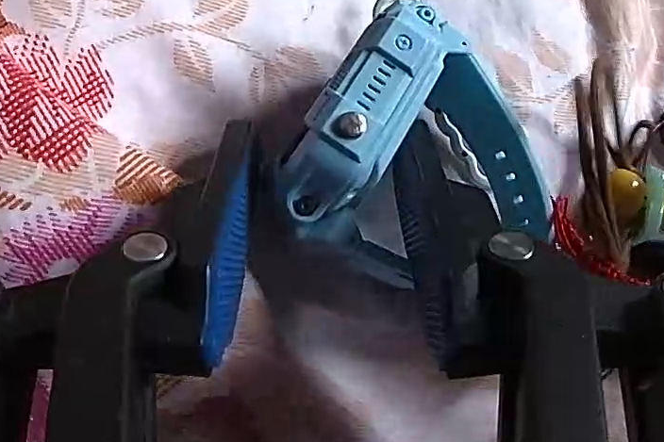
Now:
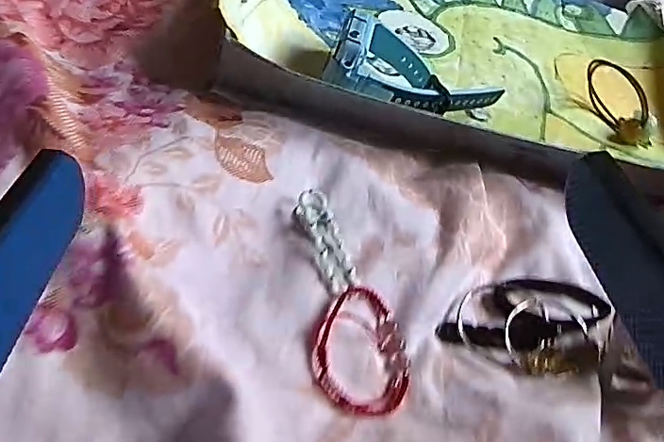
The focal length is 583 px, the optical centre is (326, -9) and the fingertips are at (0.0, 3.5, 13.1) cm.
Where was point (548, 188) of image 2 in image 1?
out of view
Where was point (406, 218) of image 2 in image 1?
[546, 17]
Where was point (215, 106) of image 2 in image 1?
out of view
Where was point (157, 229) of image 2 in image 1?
[151, 131]
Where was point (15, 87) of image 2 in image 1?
out of view
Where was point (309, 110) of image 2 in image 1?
out of view
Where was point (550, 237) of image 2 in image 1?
out of view
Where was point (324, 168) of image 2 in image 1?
out of view
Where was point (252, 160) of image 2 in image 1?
out of view
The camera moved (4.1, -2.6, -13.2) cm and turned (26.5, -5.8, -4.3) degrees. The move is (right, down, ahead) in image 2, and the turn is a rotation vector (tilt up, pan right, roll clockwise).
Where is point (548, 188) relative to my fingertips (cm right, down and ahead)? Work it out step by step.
Match in image 1: out of view, so can't triangulate
Depth ≈ 31.7 cm
Right of the camera ≈ 13.3 cm
Down from the camera ≈ 11.8 cm
From the fingertips = (right, down, depth) - fingertips = (13.3, 11.8, 31.7) - (0.0, 3.5, 13.1) = (13.3, 8.3, 18.6) cm
Between the fingers? no
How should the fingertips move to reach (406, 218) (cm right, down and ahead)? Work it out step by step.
Match in image 1: (546, 17)
Lens distortion: noticeable, but triangulation still works here
Without the rotation = (546, 17) rotated by (-26.5, 5.8, 4.3) degrees = (644, 348)
Disparity in x = 644 - 406 = 238 px
Pixels from centre = 644 - 326 = 318 px
Depth = (focal length · move right - pixels from centre · move ahead) / disparity = (583 · 4.1 - 318 · (-13.2)) / 238 = (2390.3 - (-4197.6)) / 238 = 6587.9 / 238 = 27.7 cm
Right of the camera ≈ 4.0 cm
Down from the camera ≈ 11.5 cm
From the fingertips = (right, down, depth) - fingertips = (4.0, 11.5, 27.7) - (0.0, 3.5, 13.1) = (4.0, 8.0, 14.6) cm
Between the fingers? no
